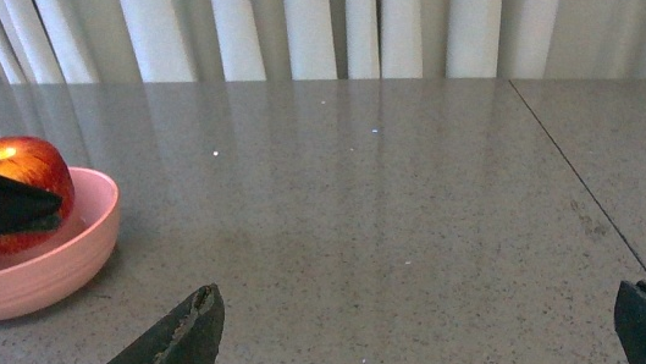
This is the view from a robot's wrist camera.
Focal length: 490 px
The approach-axis offset between the TCP and the bowl @ (49,264) is 0.151 m.
Measured sideways from the fingers, the position of the bowl @ (49,264) is 0.199 m left.
